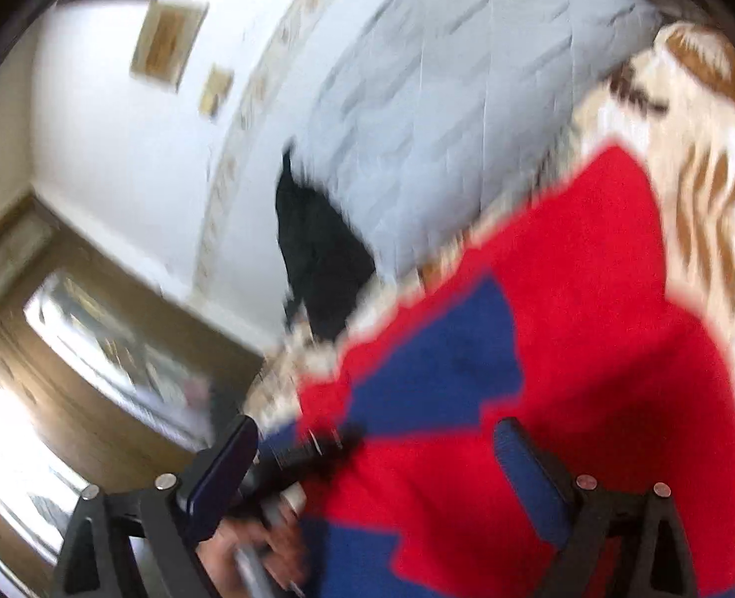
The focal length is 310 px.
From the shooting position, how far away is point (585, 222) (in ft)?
0.525

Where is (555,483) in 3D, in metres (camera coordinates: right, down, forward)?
(0.052, 0.049, 0.061)

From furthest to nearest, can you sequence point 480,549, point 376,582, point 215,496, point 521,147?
1. point 521,147
2. point 376,582
3. point 480,549
4. point 215,496

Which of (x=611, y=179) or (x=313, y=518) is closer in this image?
(x=611, y=179)

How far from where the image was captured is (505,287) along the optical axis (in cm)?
21.1

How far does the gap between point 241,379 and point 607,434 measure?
152.1 cm

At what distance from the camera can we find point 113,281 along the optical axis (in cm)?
119.0

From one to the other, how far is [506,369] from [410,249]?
220 mm

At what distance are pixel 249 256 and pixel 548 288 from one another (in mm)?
1174

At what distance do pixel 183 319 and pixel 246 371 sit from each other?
16.62 inches

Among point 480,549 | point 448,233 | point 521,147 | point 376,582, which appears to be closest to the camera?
point 480,549

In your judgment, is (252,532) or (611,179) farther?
(252,532)

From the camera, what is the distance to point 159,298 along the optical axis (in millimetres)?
1311

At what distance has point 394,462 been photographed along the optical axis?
22.2 centimetres

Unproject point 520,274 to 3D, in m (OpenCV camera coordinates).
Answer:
(0.111, -0.020, 0.203)

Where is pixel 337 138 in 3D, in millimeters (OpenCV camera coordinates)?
(-45, -244, 416)

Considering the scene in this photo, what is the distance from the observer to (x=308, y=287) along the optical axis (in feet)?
2.097

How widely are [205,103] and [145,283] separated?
1.008 metres

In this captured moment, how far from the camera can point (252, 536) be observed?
0.182 meters

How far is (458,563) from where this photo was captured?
0.114m

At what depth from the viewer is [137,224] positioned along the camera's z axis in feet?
3.835

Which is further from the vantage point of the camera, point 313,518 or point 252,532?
point 313,518

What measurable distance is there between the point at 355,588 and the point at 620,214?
1.041 feet
